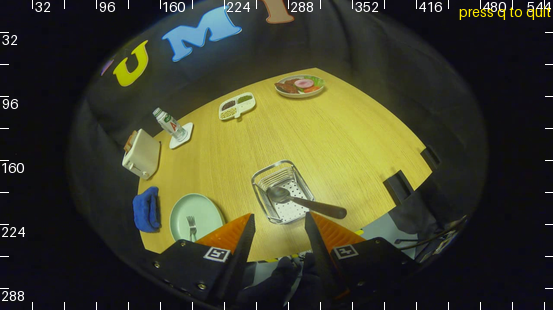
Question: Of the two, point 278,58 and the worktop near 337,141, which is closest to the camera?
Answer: the worktop near 337,141

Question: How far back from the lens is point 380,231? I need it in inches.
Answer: 28.3 in

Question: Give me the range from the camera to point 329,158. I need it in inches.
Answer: 12.3 in

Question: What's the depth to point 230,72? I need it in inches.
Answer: 22.1 in

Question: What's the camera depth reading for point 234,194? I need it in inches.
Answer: 12.2 in

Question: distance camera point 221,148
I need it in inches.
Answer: 16.3 in

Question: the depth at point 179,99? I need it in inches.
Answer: 22.6 in

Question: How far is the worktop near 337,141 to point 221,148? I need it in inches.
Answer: 13.3 in

